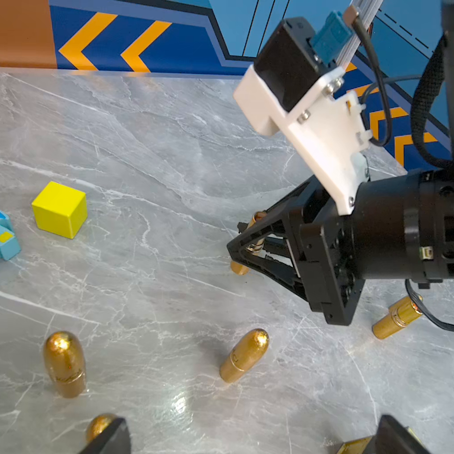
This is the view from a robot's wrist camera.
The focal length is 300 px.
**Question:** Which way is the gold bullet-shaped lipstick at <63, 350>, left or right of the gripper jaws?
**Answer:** Left

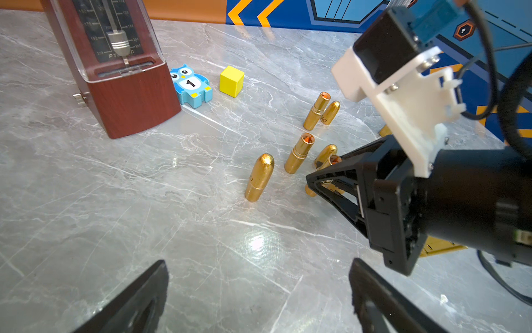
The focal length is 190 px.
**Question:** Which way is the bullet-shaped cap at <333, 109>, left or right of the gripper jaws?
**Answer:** Right

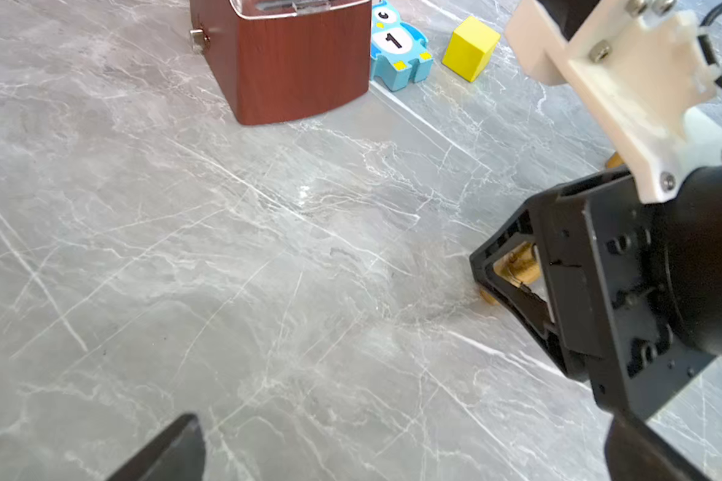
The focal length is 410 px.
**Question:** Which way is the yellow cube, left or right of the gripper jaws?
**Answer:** Right

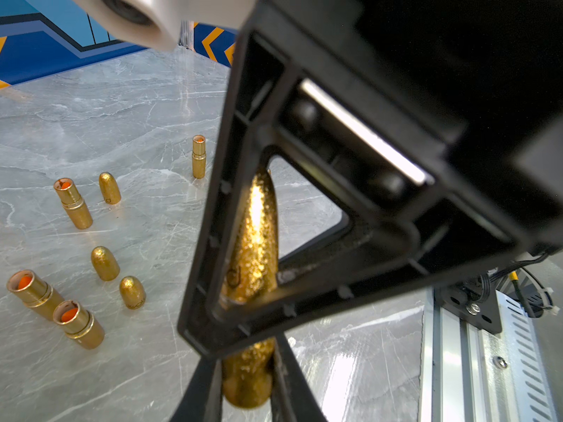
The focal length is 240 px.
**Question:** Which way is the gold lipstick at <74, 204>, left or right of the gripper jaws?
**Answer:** Left

